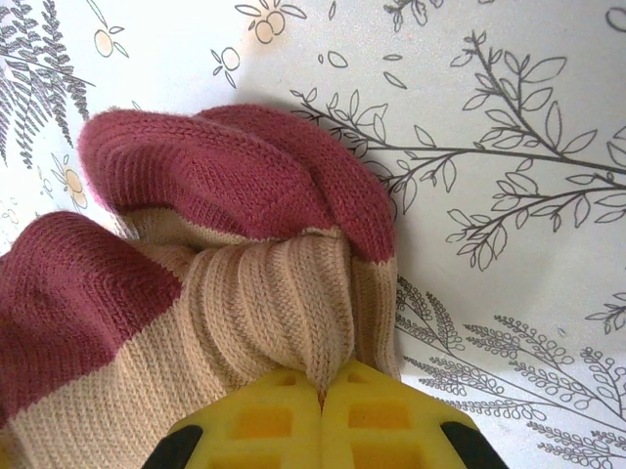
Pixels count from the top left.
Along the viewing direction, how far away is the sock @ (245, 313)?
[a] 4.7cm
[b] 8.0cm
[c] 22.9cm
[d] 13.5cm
[b] 8.0cm
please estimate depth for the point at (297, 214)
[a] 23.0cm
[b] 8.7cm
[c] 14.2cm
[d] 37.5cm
[b] 8.7cm
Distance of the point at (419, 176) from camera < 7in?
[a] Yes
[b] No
[a] Yes
